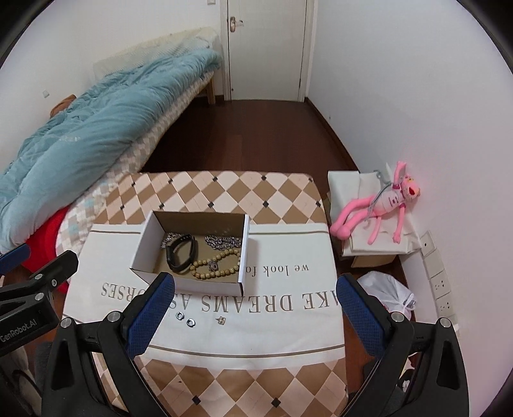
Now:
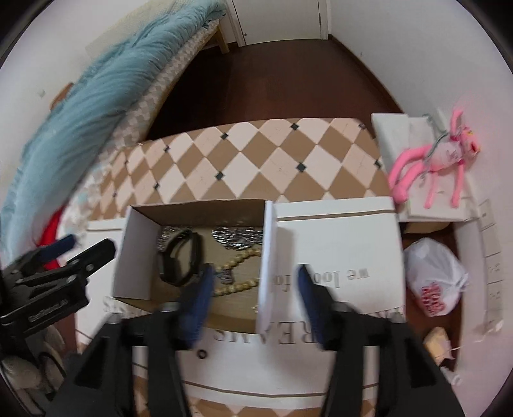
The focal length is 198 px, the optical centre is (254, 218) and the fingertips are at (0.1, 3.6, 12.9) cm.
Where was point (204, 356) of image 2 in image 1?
[192, 324]
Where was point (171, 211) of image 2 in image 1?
[177, 220]
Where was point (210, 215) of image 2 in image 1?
[205, 226]
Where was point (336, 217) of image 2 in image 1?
[287, 234]
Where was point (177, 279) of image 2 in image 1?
[176, 266]
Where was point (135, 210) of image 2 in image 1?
[154, 214]
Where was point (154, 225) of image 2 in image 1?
[161, 231]
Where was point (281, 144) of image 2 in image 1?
[253, 188]
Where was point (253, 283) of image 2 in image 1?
[232, 270]
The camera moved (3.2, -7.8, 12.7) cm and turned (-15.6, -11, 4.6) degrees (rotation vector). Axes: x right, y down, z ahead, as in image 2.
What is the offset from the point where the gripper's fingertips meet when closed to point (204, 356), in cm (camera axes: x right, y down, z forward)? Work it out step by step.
Match in image 1: (192, 324)
Lens distortion: too large to triangulate
Depth ≈ 20.0 cm
Right of the camera ≈ -6.4 cm
Down from the camera ≈ 17.4 cm
Offset = (right, down, depth) - fingertips = (-6.4, 17.4, 20.0) - (0.1, 3.6, 12.9) = (-6.5, 13.8, 7.1) cm
Is that point where the fingertips would close? no
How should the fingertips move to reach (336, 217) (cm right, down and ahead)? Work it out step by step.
Match in image 1: (287, 234)
Lens distortion: small
Without the rotation = (287, 234) rotated by (15.6, 11, -4.6) degrees = (328, 174)
Disparity in y = 174 - 217 = -43 px
Pixels from centre = 174 - 218 = -44 px
Depth = (focal length × move down - pixels from centre × move ahead) / disparity = (198 × (-7.8) - (-44) × 12.7) / (-43) = (-1544.4 - (-558.8)) / (-43) = -985.6 / (-43) = 22.9 cm
Right of the camera ≈ 10.0 cm
Down from the camera ≈ 0.0 cm
Offset = (right, down, depth) - fingertips = (10.0, 0.0, 22.9) - (0.1, 3.6, 12.9) = (9.9, -3.6, 10.0) cm
Is that point where the fingertips would close? no
